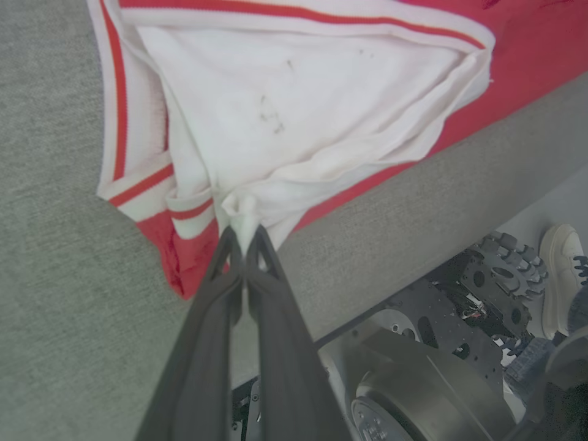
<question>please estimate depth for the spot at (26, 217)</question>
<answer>About 0.095 metres.</answer>
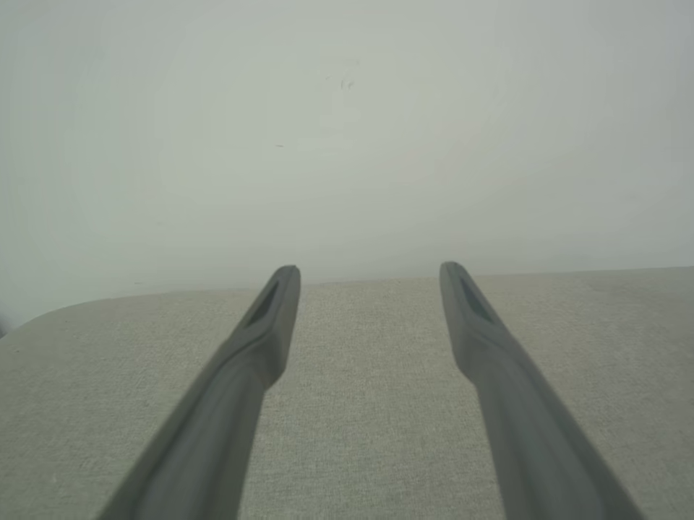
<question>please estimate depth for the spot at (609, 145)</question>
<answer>About 0.572 metres.</answer>
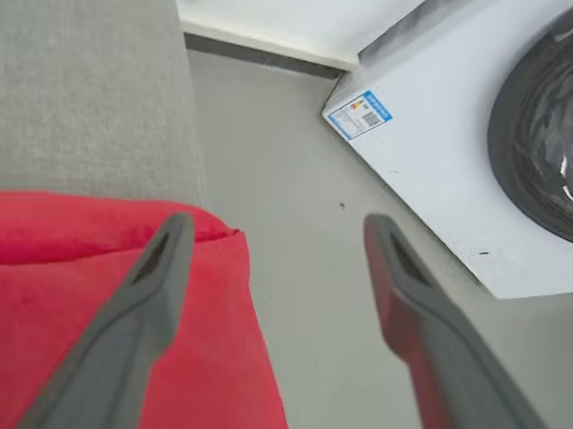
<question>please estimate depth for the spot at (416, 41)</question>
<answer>About 0.740 metres.</answer>
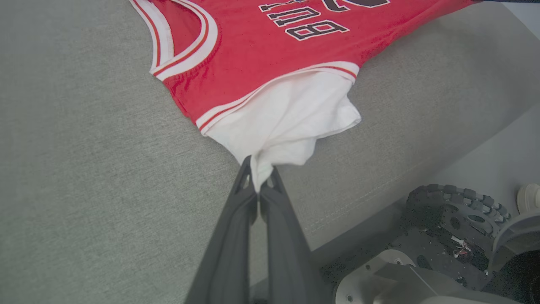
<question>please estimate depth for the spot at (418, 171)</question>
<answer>About 0.264 metres.</answer>
